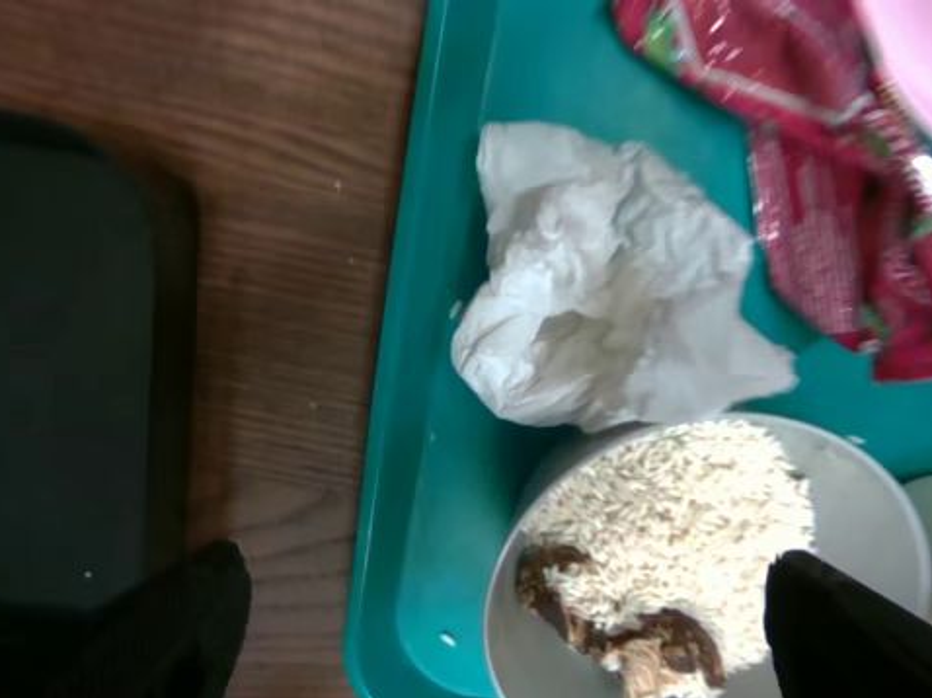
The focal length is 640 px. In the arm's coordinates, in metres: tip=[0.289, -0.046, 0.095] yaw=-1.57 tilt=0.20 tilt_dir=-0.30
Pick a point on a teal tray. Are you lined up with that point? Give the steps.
Teal tray: at (529, 59)
Going straight down, the gripper lands at: (491, 408)
Error right in the picture: about 0.012 m
Error up in the picture: about 0.089 m
Picture right, in the arm's axes = (cos(yaw), sin(yaw)) = (cos(-1.57), sin(-1.57)) = (0.001, -1.000)
Picture up, in the arm's axes = (-sin(yaw), cos(yaw)) = (1.000, 0.001)
Move = error right * picture right + error up * picture up = 0.012 * (0.001, -1.000) + 0.089 * (1.000, 0.001) = (0.089, -0.012) m
Goal = tip + move = (0.289, -0.046) + (0.089, -0.012) = (0.378, -0.058) m
Length of the move = sqrt(0.089^2 + (-0.012)^2) = 0.090 m
Lined up (within 0.02 m)? 0.090 >= 0.02, so no
